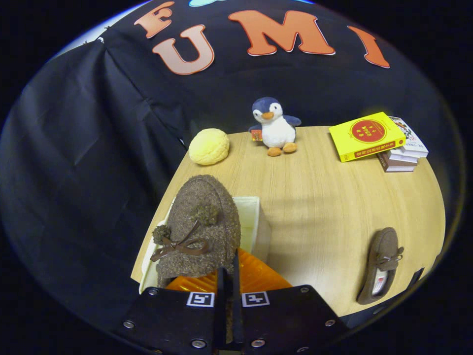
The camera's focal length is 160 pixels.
Planning a pinch grasp on the yellow bun-shaped toy: how wide is it? Reply in plain English.
Roughly 0.155 m.
i need the depth for the fuzzy brown slipper-style shoe located at (195,260)
Reply in plain English.
The camera is 0.108 m from the fuzzy brown slipper-style shoe located at (195,260).
